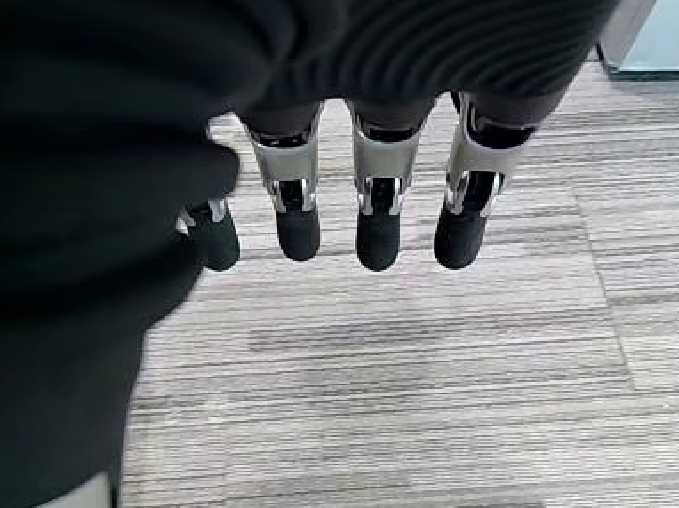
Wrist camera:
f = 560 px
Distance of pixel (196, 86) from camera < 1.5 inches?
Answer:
no
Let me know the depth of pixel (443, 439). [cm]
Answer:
roughly 55.6 centimetres
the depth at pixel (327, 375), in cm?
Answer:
roughly 59.3 centimetres
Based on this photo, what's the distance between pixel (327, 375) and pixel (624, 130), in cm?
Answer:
roughly 51.3 centimetres
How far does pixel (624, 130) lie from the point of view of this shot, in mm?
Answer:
roughly 771 millimetres
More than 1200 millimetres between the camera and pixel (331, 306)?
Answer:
no
